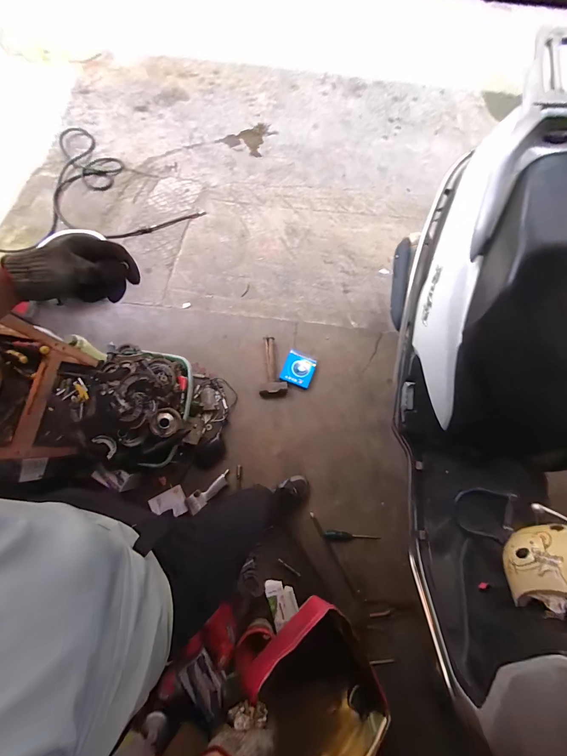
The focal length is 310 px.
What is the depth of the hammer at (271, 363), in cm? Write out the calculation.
Edge pixels: (273, 337), (267, 398)
Physical size across the line of sight ≈ 28.1 cm
Size in pixels = √((273 - 267)² + (398 - 337)²) = 61 px
Distance from the camera = focal length × physical size / size in pixels = 310 × 28.1 / 61 = 142.8 cm
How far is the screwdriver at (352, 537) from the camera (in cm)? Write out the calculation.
Edge pixels: (323, 536), (379, 537)
Physical size across the line of sight ≈ 22.6 cm
Size in pixels = √((379 - 323)² + (537 - 536)²) = 56 px
Distance from the camera = focal length × physical size / size in pixels = 310 × 22.6 / 56 = 125.1 cm
